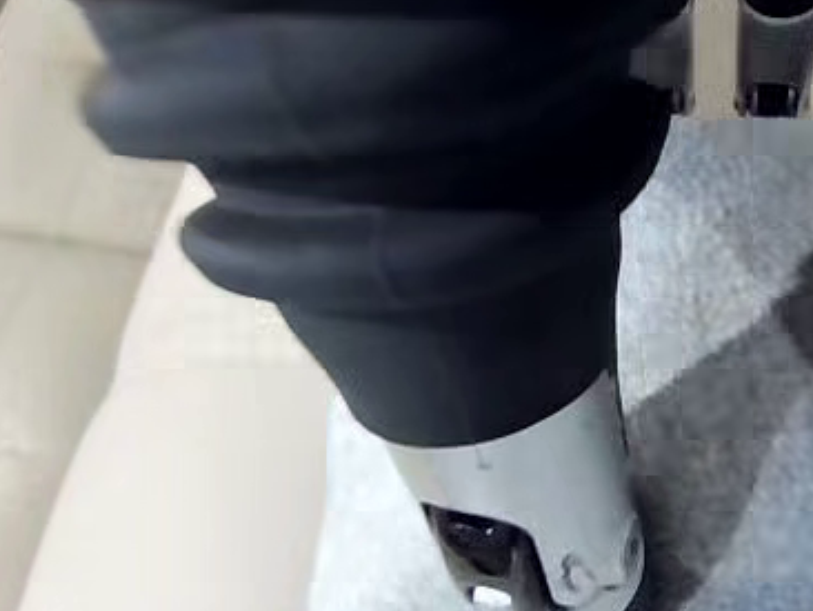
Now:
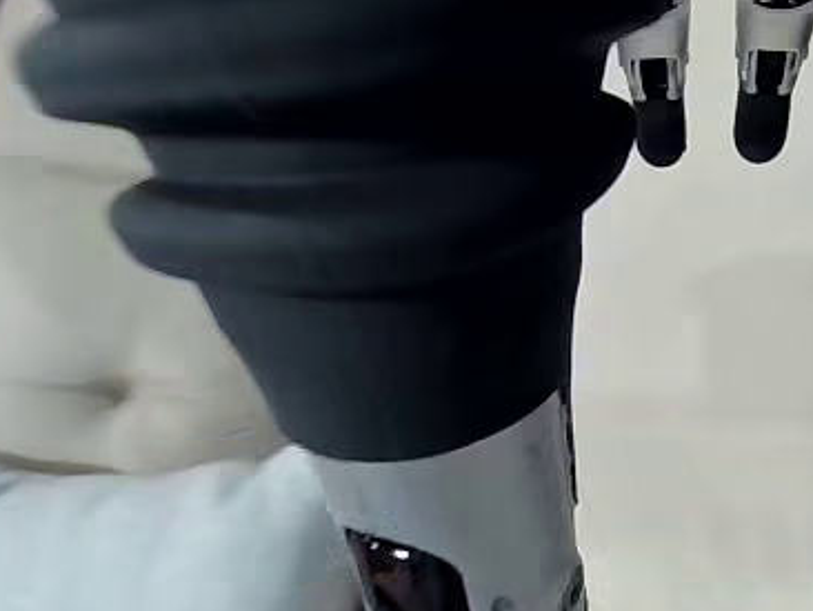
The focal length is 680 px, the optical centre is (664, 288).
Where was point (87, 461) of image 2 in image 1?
out of view
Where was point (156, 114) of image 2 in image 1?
on the gripper
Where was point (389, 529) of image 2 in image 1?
on the gripper
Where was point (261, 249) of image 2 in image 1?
on the gripper
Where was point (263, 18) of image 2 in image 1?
on the gripper
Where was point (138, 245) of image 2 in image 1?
on the gripper
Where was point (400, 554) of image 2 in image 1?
on the gripper
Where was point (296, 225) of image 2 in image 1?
on the gripper
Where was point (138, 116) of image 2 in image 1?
on the gripper
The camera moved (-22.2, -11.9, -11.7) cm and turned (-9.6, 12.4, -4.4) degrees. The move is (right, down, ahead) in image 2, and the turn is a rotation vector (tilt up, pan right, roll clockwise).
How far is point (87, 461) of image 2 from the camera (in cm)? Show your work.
In image 1: out of view, so can't triangulate
Estimated depth: about 53.8 cm
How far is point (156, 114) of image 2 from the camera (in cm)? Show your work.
In image 1: it moves with the camera, so can't triangulate
Estimated depth: about 5.2 cm
